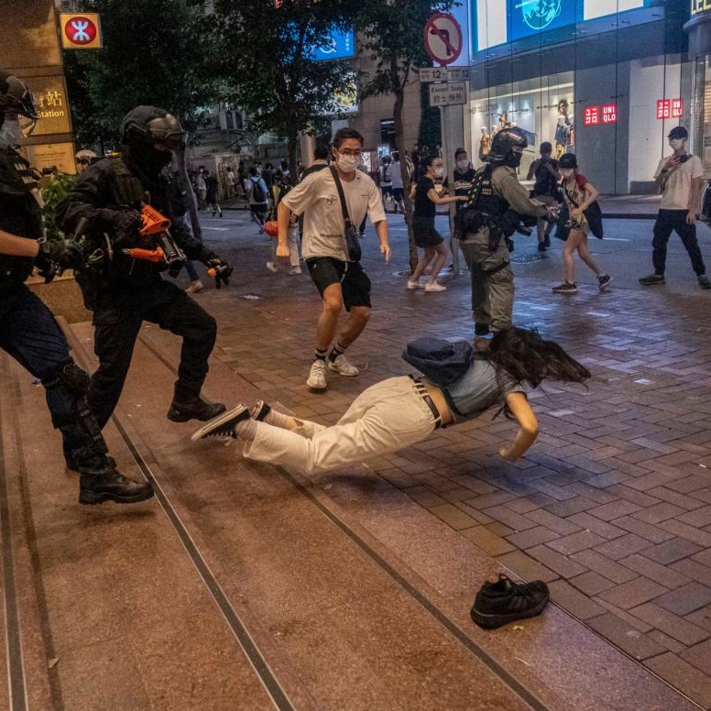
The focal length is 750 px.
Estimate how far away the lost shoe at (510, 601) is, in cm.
267.2
